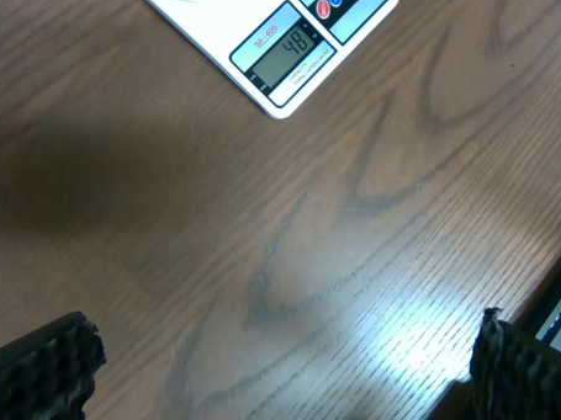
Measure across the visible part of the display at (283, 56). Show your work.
True size ≈ 5.0 cm
Edges: (261, 78), (306, 34)
Size in the image = √((306 - 261)² + (78 - 34)²) = 63 px
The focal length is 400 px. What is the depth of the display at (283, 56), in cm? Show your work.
Distance = focal length × true size / size in the image = 400 × 5.0 / 63 = 31.7 cm
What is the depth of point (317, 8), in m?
0.312
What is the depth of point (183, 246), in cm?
29.8
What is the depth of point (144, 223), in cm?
29.6
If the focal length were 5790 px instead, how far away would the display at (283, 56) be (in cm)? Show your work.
Distance = focal length × true size / size in the image = 5790 × 5.0 / 63 = 459.5 cm
